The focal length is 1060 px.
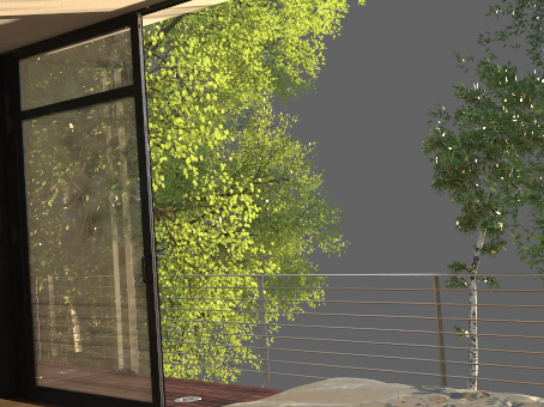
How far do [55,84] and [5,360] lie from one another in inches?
81.5

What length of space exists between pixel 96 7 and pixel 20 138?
2.01 metres

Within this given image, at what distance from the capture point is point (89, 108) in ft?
23.1

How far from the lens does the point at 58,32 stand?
23.4 feet

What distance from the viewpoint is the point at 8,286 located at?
7992 mm

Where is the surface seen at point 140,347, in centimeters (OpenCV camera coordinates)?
(-79, 88, 668)

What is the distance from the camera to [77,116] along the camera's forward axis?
7.16 m

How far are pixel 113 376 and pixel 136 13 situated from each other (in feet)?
7.53

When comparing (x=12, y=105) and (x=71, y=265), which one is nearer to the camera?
(x=71, y=265)

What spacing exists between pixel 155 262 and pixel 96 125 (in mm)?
1055

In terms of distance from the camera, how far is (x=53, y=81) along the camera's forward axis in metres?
7.39

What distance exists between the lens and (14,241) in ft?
26.2

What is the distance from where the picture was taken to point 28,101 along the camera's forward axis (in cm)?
768

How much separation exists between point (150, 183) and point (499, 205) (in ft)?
61.2

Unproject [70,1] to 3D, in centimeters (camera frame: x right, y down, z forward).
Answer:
(-104, -105, 556)

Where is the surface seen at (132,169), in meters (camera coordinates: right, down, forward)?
(-0.85, -0.22, 6.67)

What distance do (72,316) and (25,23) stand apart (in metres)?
2.10

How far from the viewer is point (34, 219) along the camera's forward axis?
25.2 feet

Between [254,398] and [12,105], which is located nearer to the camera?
[254,398]

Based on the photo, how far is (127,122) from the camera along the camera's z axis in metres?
6.68
